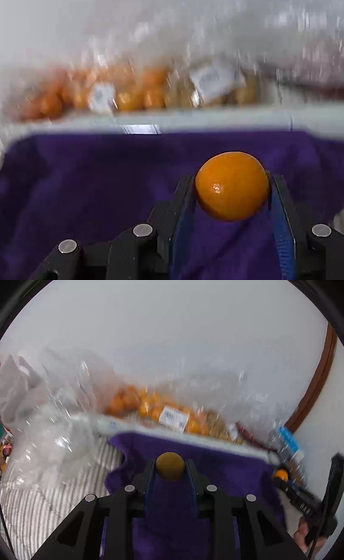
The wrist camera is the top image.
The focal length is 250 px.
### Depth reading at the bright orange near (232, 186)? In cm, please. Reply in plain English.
Roughly 10.6cm.

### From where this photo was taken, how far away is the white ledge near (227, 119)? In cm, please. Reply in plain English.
About 22.1cm from the camera.

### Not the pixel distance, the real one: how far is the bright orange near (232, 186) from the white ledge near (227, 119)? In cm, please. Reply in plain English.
It's about 12.4cm.

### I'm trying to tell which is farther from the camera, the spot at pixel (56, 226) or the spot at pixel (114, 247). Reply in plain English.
The spot at pixel (56, 226) is the farther one.

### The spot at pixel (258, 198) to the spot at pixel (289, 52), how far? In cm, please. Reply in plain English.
~18.0cm

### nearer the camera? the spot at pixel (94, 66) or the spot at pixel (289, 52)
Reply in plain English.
The closer one is the spot at pixel (289, 52).

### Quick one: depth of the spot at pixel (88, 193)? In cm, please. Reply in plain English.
About 25.1cm from the camera.

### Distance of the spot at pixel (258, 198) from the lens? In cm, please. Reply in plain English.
About 10.4cm from the camera.

